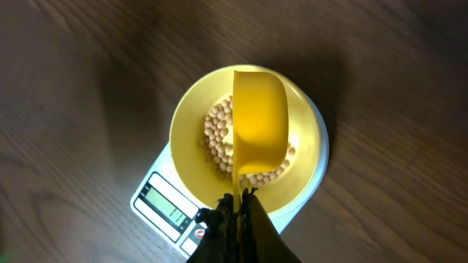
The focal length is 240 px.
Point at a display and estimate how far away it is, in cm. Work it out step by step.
Pixel: (155, 198)
Endpoints: (148, 192), (182, 221)
Span in pixels = √((182 − 148)² + (221 − 192)²) = 45 px
Physical span ≈ 5.2 cm
Depth = focal length × physical span ÷ span in pixels = 240 × 5.2 ÷ 45 = 27.7 cm
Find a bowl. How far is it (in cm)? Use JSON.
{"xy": [278, 193], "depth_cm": 19.7}
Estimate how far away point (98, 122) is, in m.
0.302
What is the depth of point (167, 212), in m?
0.267
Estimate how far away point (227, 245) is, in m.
0.060
